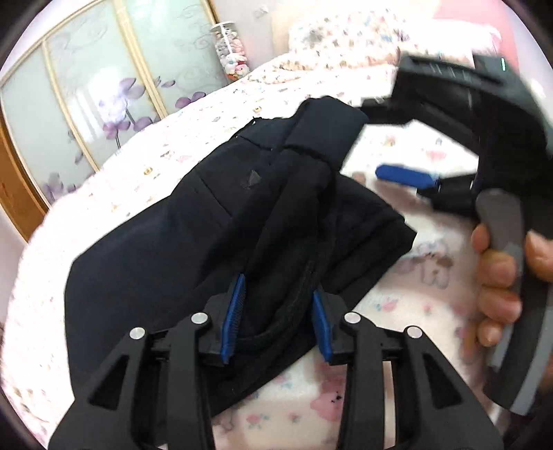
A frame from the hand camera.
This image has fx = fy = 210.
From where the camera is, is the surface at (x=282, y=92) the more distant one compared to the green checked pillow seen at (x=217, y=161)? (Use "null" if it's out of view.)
null
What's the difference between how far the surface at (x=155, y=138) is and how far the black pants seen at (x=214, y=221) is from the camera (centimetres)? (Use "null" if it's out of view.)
Around 60.6 cm deeper.
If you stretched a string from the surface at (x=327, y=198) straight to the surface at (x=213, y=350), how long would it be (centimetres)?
Approximately 9.3 cm.
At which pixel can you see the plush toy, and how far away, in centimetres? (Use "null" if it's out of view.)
null
